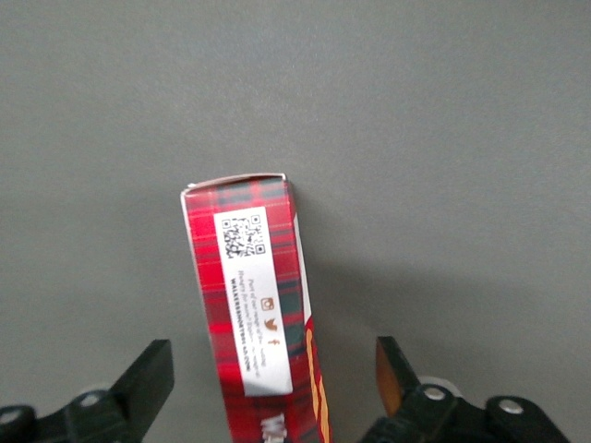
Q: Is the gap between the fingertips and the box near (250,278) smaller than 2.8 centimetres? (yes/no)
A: no
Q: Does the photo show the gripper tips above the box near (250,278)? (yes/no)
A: no
